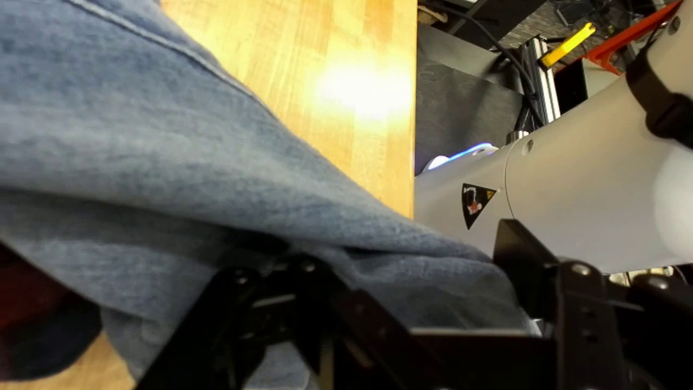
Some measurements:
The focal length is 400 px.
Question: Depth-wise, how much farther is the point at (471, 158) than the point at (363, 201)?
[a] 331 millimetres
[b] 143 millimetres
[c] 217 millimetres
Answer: [c]

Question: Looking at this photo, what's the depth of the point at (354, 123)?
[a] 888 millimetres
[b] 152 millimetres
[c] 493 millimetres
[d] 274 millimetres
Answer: [d]

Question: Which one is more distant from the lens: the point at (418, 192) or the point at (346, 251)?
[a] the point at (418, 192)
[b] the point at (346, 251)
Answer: [a]

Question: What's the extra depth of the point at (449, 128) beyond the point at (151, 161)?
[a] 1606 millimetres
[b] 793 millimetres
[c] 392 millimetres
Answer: [c]

